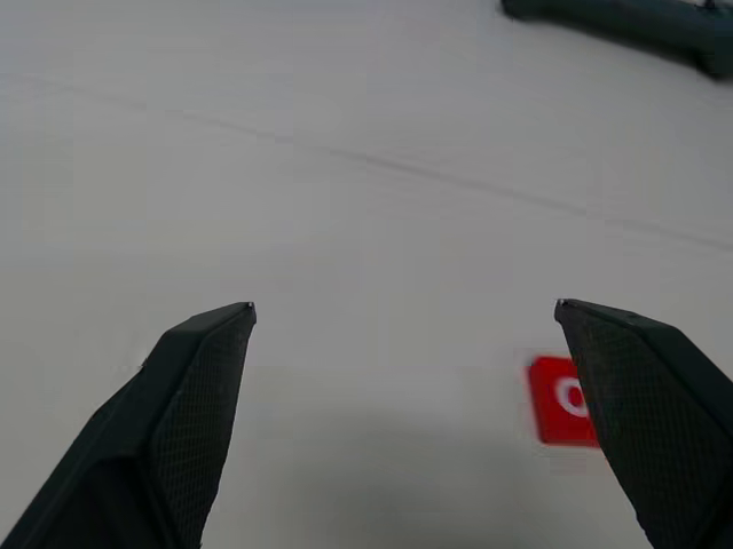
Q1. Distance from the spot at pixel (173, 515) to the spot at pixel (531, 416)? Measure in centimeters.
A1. 11.8 centimeters or so.

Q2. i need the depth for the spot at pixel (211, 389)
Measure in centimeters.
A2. Roughly 7.6 centimeters from the viewpoint.

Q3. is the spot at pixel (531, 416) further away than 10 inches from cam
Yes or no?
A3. No

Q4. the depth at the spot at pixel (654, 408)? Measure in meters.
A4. Looks like 0.070 meters.

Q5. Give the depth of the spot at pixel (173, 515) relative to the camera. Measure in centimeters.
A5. About 6.3 centimeters from the camera.

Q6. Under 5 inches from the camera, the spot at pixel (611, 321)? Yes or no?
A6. Yes

